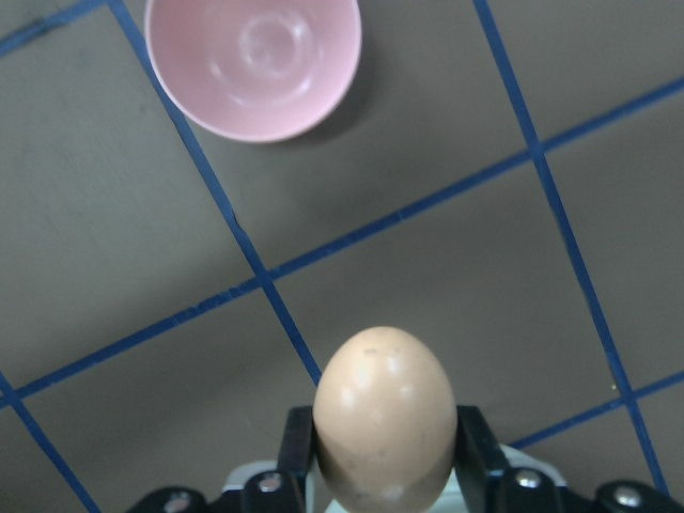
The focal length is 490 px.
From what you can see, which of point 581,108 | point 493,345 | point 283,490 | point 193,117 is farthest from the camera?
point 493,345

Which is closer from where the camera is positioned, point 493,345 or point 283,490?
point 283,490

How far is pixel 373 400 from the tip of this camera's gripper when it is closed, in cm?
3.5

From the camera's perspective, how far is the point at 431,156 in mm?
382

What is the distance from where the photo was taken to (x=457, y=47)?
0.365 meters

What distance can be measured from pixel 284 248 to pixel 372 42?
0.553 ft

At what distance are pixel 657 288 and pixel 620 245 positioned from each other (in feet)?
0.169

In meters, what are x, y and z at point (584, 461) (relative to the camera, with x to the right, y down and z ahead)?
(0.213, 0.185, 0.443)

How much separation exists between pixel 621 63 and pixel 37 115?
440 mm

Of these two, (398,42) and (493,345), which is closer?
(398,42)

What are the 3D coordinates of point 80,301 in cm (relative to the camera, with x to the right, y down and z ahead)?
(-21.5, 3.8, 40.0)

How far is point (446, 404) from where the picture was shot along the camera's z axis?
139 mm

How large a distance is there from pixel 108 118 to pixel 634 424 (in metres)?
0.507

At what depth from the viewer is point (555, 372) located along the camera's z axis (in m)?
0.424

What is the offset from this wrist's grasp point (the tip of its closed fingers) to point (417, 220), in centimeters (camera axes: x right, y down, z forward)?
(4.4, -8.6, 23.2)

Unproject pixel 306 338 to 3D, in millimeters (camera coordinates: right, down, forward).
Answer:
(-34, 69, 411)

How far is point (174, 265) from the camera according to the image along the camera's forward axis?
1.297 ft

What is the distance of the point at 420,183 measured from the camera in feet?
1.265

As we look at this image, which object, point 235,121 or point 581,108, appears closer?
point 235,121

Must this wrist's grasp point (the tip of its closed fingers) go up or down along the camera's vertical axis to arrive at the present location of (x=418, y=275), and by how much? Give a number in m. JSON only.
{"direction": "up", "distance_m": 0.043}

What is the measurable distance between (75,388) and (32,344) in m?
0.050

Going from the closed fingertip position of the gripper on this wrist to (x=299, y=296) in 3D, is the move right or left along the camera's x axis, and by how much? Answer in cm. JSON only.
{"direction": "left", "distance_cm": 5.0}

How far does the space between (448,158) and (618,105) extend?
13.5 cm

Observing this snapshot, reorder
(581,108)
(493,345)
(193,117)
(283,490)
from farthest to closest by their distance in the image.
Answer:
(493,345)
(581,108)
(193,117)
(283,490)

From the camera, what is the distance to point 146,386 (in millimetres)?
417

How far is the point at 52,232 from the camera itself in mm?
387

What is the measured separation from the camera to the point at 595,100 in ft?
1.234
